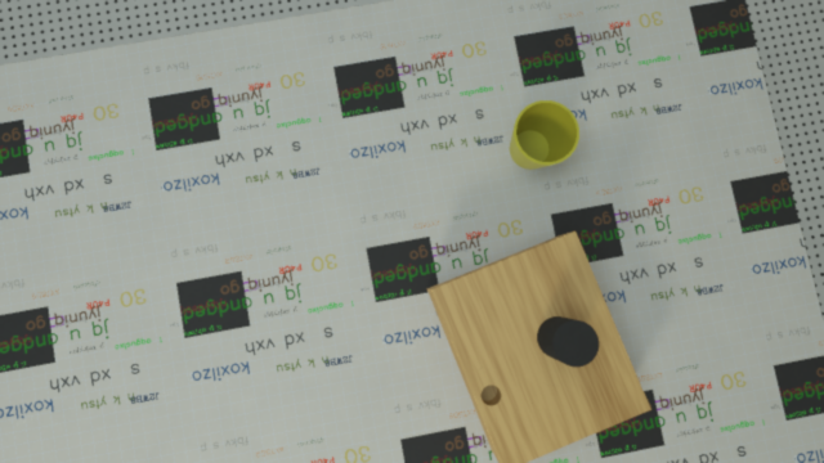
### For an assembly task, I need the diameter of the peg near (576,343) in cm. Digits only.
4.3

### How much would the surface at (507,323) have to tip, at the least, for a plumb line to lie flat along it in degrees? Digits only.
90

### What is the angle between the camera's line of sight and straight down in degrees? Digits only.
5

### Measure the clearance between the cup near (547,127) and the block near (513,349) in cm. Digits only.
7.4

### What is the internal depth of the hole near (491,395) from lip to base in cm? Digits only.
2.7

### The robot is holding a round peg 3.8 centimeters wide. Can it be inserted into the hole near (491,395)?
no

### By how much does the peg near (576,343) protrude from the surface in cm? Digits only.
6.3

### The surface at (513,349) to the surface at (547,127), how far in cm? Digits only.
25.8

